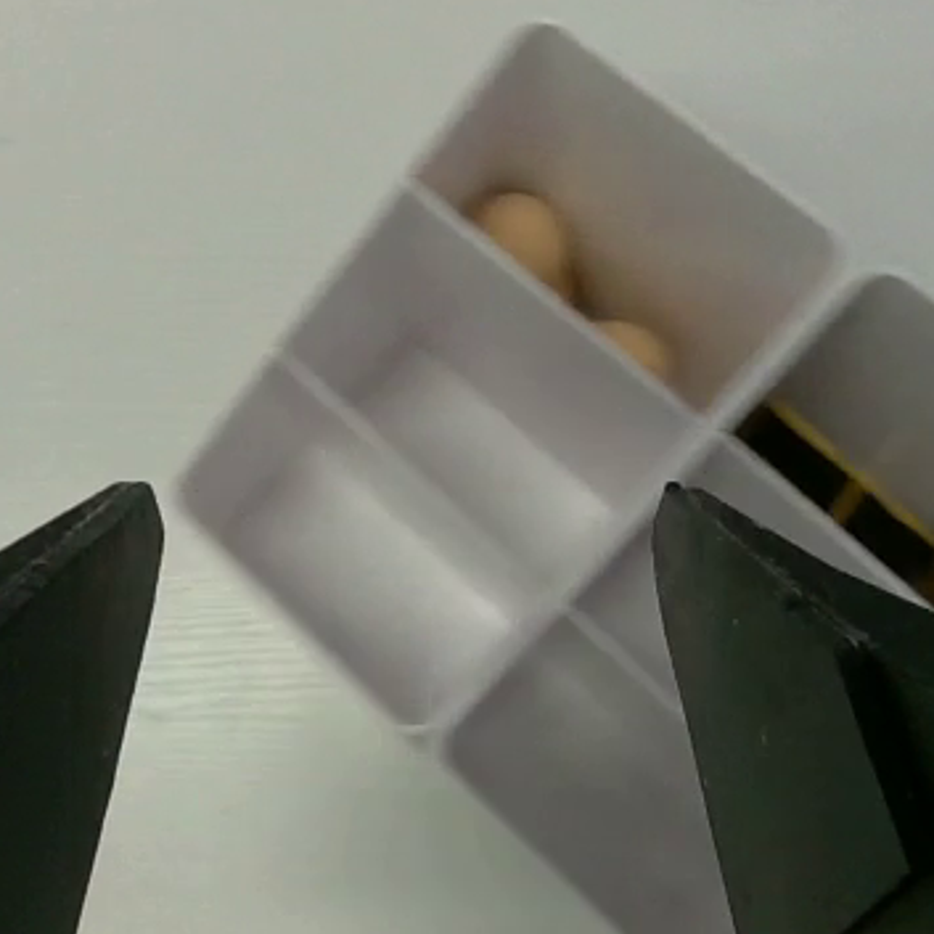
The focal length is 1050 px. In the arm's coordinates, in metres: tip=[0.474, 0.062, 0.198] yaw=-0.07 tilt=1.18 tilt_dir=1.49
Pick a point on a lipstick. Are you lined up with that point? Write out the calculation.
Lipstick: pixel (834, 485)
Going straight down, the gripper lands at: (408, 617)
Gap right in the picture ~ 0.124 m
Gap up in the picture ~ 0.033 m
Picture right, in the arm's axes = (cos(yaw), sin(yaw)) = (cos(-0.07), sin(-0.07)) = (0.998, -0.070)
Picture up, in the arm's axes = (-sin(yaw), cos(yaw)) = (0.070, 0.998)
Move = gap right * picture right + gap up * picture up = 0.124 * (0.998, -0.070) + 0.033 * (0.070, 0.998) = (0.126, 0.024) m
Target = tip + move = (0.474, 0.062) + (0.126, 0.024) = (0.600, 0.086) m
Length of the move = sqrt(0.126**2 + 0.024**2) = 0.128 m
Lined up (within 0.02 m)? 0.128 >= 0.02, so no
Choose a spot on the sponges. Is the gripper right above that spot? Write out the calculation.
Sponges: pixel (522, 234)
Going straight down, the gripper lands at: (408, 617)
Gap right in the picture ~ 0.034 m
Gap up in the picture ~ 0.104 m
Picture right, in the arm's axes = (cos(yaw), sin(yaw)) = (cos(-0.07), sin(-0.07)) = (0.998, -0.070)
Picture up, in the arm's axes = (-sin(yaw), cos(yaw)) = (0.070, 0.998)
Move = gap right * picture right + gap up * picture up = 0.034 * (0.998, -0.070) + 0.104 * (0.070, 0.998) = (0.041, 0.101) m
Target = tip + move = (0.474, 0.062) + (0.041, 0.101) = (0.515, 0.163) m
Length of the move = sqrt(0.041**2 + 0.101**2) = 0.109 m
Lined up (within 0.02 m)? 0.109 >= 0.02, so no
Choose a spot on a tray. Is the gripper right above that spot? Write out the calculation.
Tray: pixel (358, 525)
Going straight down, the gripper lands at: (408, 617)
Gap right in the picture ~ -0.016 m
Gap up in the picture ~ 0.030 m
Picture right, in the arm's axes = (cos(yaw), sin(yaw)) = (cos(-0.07), sin(-0.07)) = (0.998, -0.070)
Picture up, in the arm's axes = (-sin(yaw), cos(yaw)) = (0.070, 0.998)
Move = gap right * picture right + gap up * picture up = -0.016 * (0.998, -0.070) + 0.030 * (0.070, 0.998) = (-0.014, 0.031) m
Target = tip + move = (0.474, 0.062) + (-0.014, 0.031) = (0.460, 0.093) m
Length of the move = sqrt((-0.014)**2 + 0.031**2) = 0.034 m
Lined up (within 0.02 m)? 0.034 >= 0.02, so no
